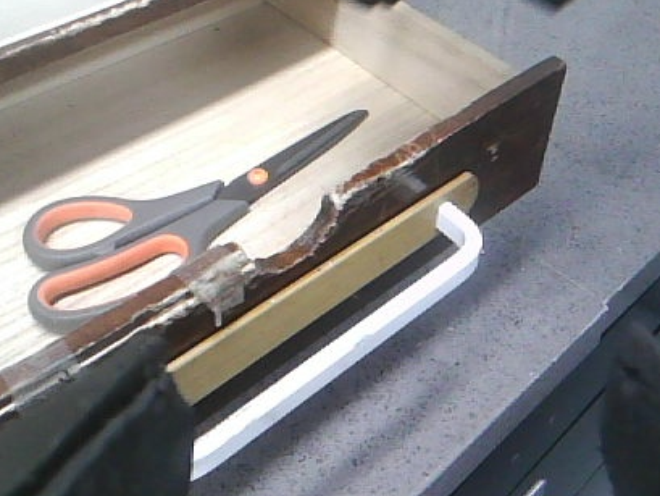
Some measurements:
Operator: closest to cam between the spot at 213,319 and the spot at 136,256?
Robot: spot at 213,319
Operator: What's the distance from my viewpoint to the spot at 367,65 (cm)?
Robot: 45.0
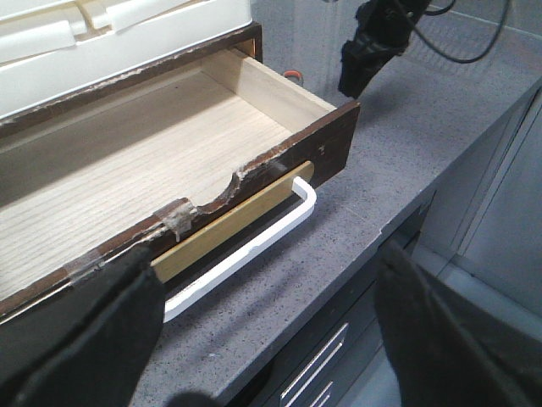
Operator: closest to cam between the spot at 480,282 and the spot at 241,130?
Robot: spot at 241,130
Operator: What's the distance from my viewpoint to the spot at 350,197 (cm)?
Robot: 52.7
